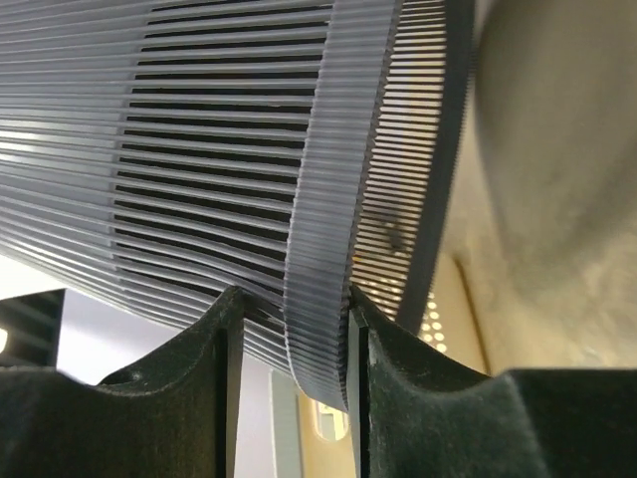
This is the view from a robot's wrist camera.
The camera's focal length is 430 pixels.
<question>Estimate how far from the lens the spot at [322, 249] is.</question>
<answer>0.12 m</answer>
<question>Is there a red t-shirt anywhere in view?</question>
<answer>No, none in view.</answer>
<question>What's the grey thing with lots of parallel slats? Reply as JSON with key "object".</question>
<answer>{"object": "slatted grille or vent-like panel"}</answer>
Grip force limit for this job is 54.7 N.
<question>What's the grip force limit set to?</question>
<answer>The grip force limit is 54.7 N.</answer>
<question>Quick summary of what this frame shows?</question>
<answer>A close-up from a gripper camera with two black fingertips at the edge of a grey slatted object, with blurry beige surfaces behind it.</answer>
